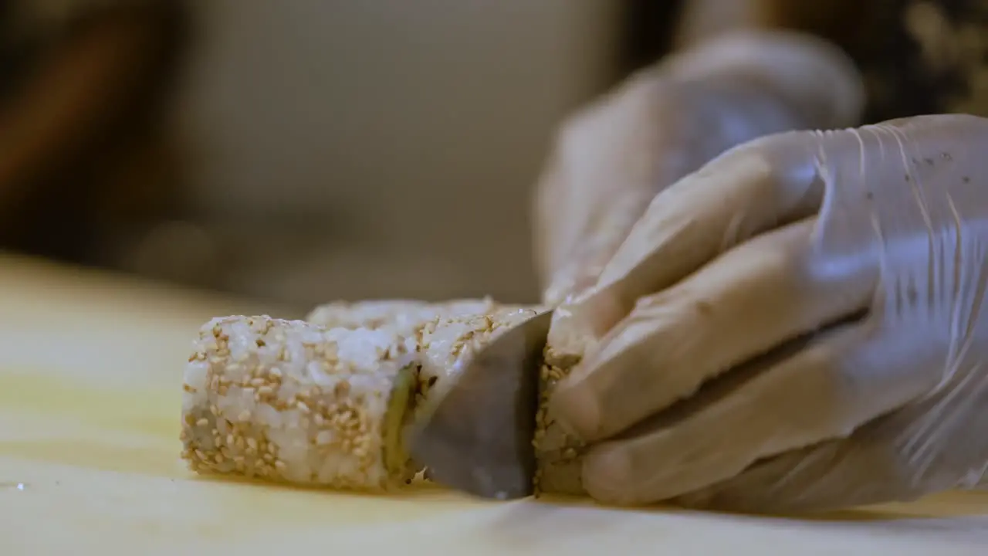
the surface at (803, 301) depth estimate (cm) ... 30
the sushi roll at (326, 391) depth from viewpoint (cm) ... 32
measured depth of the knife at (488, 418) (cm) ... 31
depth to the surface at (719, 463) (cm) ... 31
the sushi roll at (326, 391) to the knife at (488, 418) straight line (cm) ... 4
